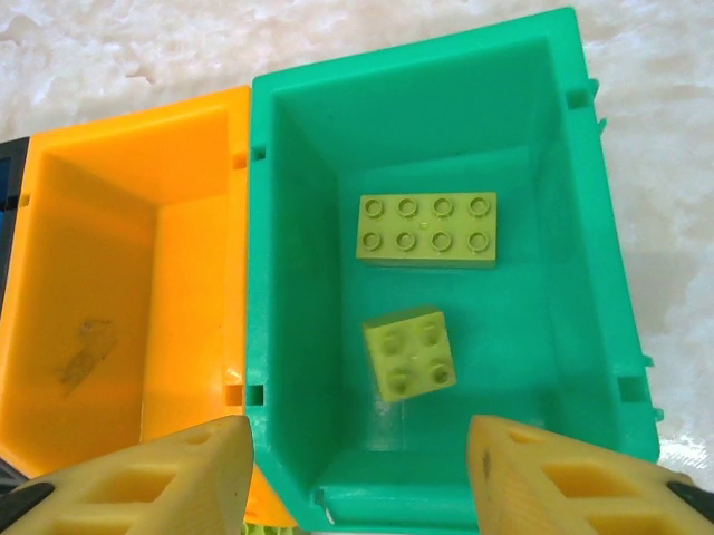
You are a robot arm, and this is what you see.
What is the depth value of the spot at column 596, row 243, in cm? Close to 12.8 cm.
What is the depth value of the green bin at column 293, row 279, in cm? Close to 17.0 cm.
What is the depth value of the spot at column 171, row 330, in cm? Close to 25.3 cm.
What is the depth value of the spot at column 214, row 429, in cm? Close to 8.2 cm.
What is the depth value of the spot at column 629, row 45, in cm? Close to 21.3 cm.
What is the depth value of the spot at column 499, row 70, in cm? Close to 15.7 cm.
